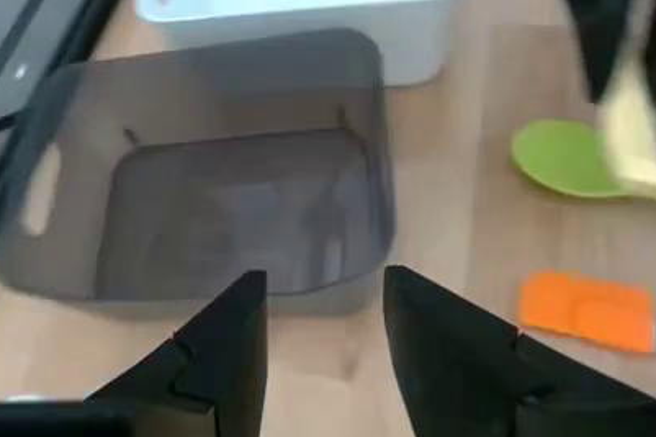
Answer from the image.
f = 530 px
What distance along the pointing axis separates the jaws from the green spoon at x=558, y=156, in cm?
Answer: Approx. 19.2 centimetres.
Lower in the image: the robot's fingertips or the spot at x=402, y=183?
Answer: In the image, the robot's fingertips appear lower than the spot at x=402, y=183.
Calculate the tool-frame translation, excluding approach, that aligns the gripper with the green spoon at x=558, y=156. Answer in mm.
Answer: Move 152 millimetres right and 27 millimetres down.
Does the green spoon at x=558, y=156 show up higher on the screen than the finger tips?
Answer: Yes.
